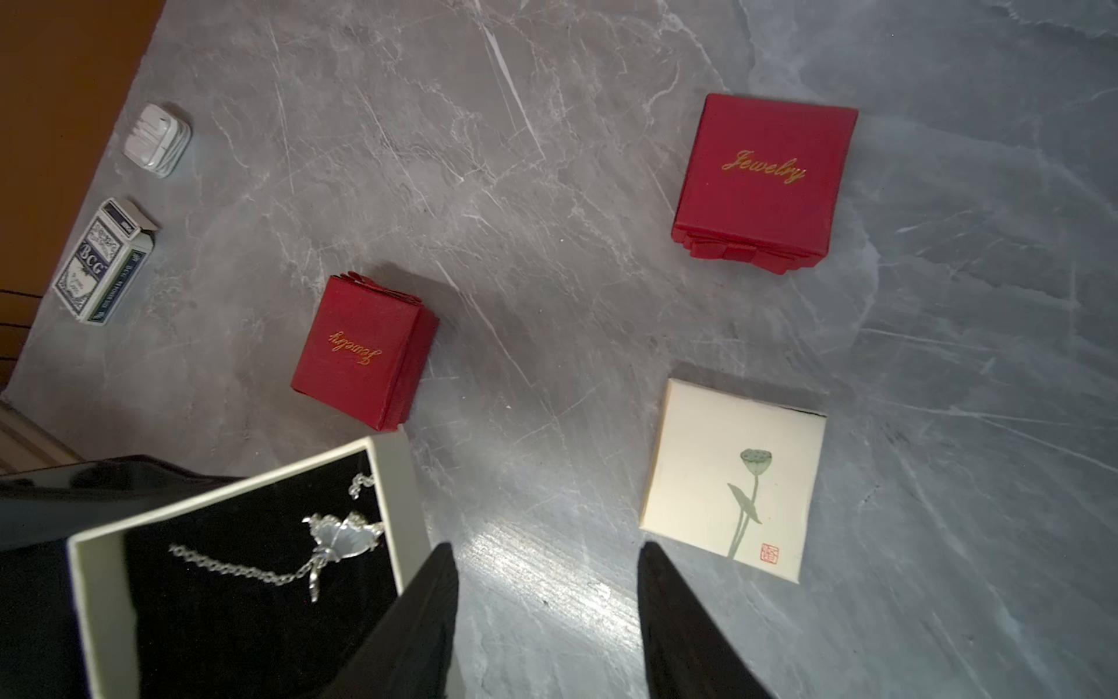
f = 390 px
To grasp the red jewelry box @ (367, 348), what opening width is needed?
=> roughly 0.088 metres
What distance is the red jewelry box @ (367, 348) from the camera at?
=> roughly 0.280 metres
